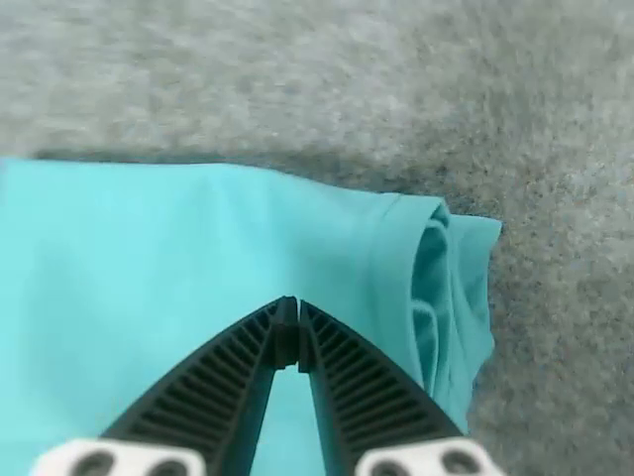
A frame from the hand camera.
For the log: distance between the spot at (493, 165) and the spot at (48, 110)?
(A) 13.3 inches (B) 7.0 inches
(B)

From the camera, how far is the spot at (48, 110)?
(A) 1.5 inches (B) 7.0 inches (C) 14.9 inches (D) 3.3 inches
(B)

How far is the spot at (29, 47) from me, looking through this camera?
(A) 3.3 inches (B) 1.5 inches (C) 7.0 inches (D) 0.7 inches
(C)

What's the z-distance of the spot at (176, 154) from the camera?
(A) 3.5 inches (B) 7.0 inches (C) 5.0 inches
(B)

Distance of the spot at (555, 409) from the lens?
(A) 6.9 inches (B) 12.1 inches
(A)

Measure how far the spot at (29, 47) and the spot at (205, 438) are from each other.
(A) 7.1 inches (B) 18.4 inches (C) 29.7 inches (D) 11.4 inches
(A)

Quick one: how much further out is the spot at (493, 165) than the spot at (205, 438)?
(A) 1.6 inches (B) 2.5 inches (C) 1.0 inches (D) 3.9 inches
(D)

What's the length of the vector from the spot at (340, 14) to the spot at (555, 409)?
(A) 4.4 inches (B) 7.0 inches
(B)

